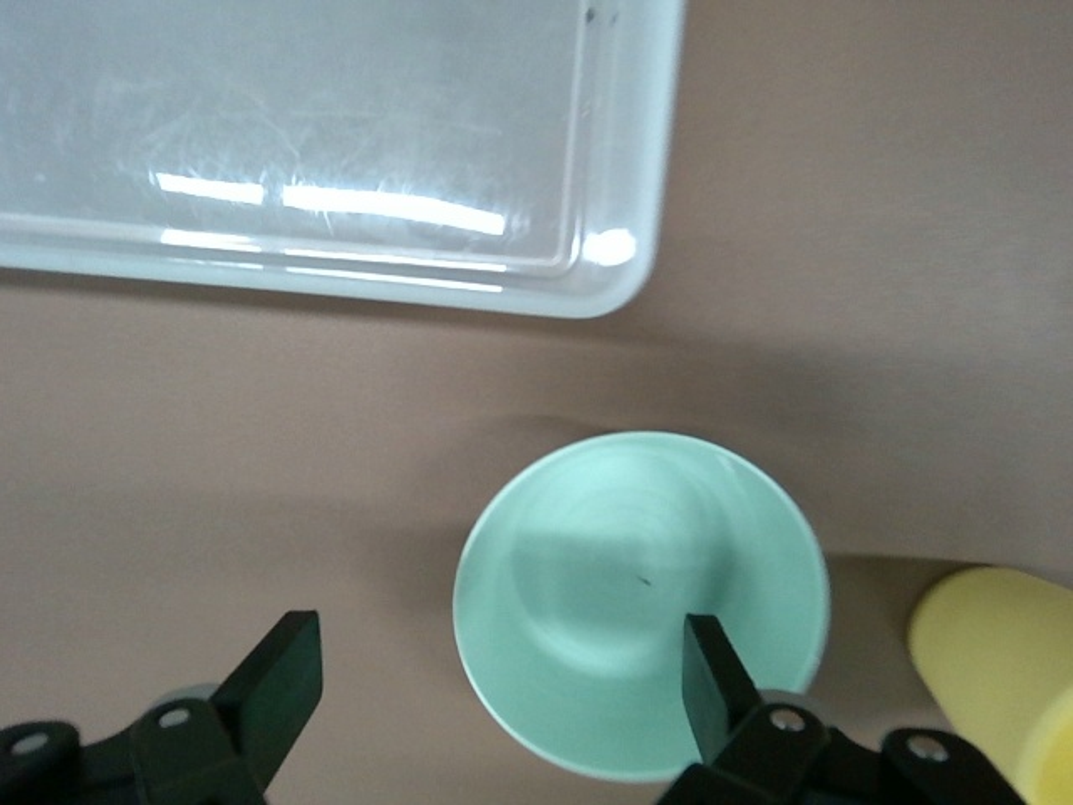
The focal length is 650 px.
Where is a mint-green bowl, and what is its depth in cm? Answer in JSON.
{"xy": [627, 532], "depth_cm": 24.8}
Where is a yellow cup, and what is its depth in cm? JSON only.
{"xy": [993, 628], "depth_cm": 21.3}
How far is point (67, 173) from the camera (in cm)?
22.9
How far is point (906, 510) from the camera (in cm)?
25.0
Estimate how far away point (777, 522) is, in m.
0.217
